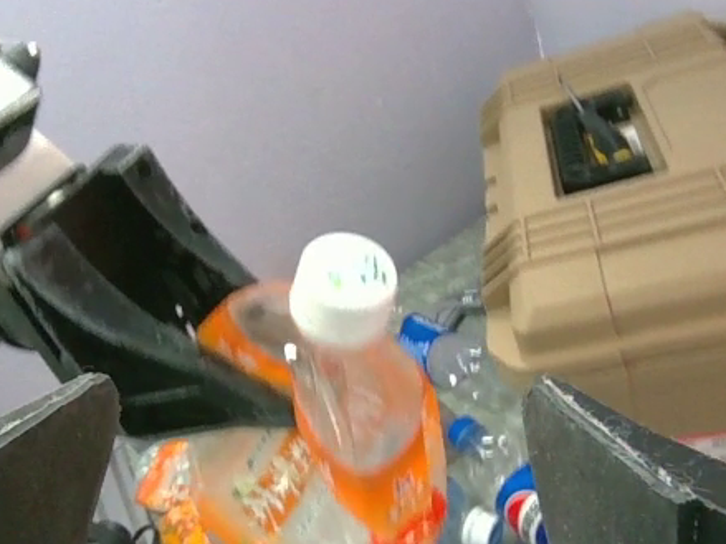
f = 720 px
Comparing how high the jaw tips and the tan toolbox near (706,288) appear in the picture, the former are lower.
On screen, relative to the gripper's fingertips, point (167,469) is lower.
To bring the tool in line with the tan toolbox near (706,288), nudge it right.
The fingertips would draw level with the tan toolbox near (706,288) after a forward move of 19.0 centimeters.
